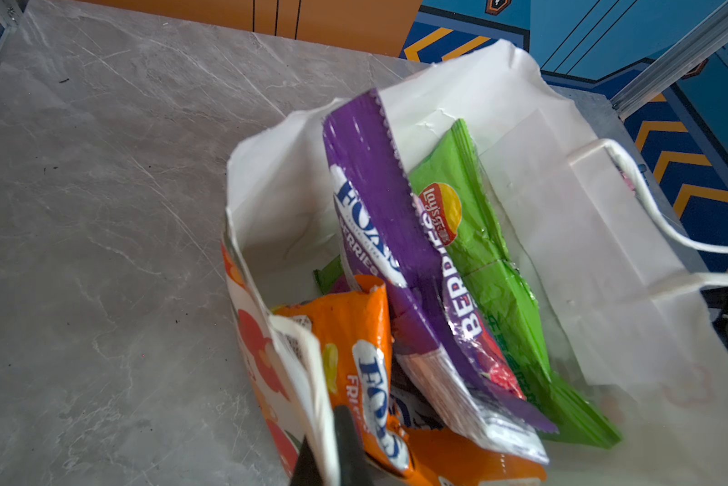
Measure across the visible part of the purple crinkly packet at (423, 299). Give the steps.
Actual span ≈ 12.1 cm
Opposite edges: (326, 118), (505, 452)
Apparent span = sqrt((505 - 326)^2 + (452 - 118)^2) = 379 px
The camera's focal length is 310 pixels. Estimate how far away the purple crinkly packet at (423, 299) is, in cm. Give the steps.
Depth = focal length * actual span / apparent span = 310 * 12.1 / 379 = 9.9 cm
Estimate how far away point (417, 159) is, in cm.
19.3
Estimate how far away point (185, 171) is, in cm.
38.4
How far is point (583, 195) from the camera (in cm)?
14.6
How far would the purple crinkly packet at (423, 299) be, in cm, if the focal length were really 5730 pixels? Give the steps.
Depth = focal length * actual span / apparent span = 5730 * 12.1 / 379 = 182.9 cm
